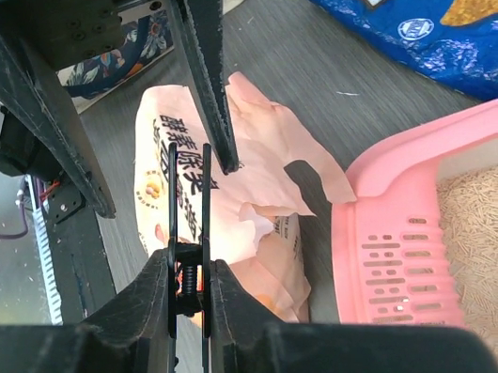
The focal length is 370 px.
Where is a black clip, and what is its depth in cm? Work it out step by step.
Pixel: (185, 256)
Edge pixels: (167, 262), (210, 262)
Size in pixels = 210 − 167 = 43 px
Actual size ≈ 1.5 cm
Depth = focal length × actual size / size in pixels = 370 × 1.5 / 43 = 12.9 cm
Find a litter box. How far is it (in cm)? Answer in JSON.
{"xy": [392, 277], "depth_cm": 25.9}
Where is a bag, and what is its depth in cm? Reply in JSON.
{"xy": [258, 204], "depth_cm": 27.2}
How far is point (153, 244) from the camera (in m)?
0.37
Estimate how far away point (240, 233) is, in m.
0.23
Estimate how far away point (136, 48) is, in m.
0.48
